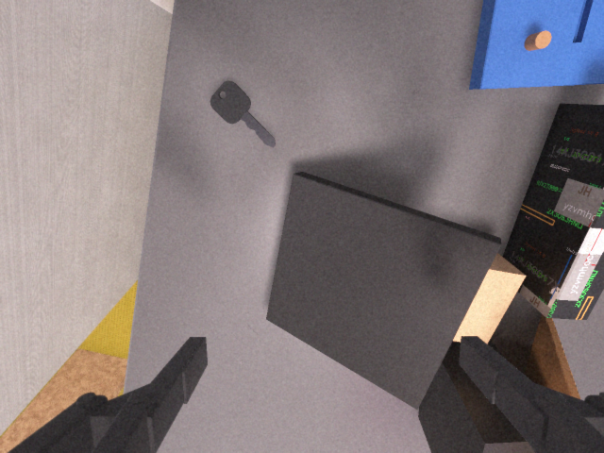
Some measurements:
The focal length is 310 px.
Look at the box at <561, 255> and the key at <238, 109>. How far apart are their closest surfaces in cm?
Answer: about 15.5 centimetres
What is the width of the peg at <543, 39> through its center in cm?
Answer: about 0.7 centimetres
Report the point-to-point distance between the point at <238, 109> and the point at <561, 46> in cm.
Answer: about 16.3 centimetres
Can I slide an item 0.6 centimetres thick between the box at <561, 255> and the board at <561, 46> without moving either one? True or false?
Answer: true
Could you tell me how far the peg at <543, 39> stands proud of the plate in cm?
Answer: about 0.8 centimetres
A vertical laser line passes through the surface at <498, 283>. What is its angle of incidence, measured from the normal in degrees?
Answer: about 0 degrees
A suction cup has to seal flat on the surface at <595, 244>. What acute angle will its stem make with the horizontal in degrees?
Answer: about 90 degrees
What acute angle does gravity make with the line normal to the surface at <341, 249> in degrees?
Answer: about 31 degrees
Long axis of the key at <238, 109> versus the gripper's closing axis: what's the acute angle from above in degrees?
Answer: about 46 degrees
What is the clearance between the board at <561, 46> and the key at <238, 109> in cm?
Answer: about 10.9 centimetres
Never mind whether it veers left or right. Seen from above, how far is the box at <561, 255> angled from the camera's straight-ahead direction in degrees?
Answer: about 5 degrees
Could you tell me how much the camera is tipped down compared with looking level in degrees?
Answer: about 67 degrees
